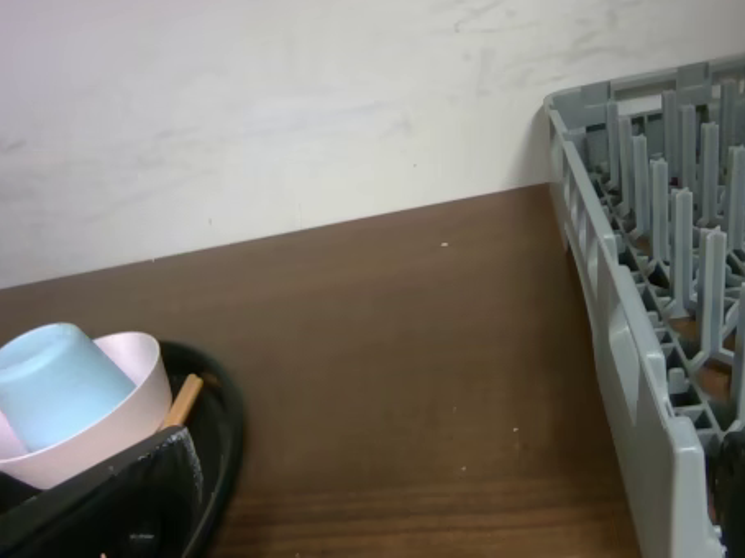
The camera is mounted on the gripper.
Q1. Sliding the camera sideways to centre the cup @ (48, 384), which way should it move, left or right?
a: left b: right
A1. a

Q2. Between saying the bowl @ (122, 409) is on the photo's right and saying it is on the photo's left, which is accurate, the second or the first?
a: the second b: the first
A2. a

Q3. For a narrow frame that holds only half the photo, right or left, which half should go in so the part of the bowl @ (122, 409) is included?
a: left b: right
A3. a

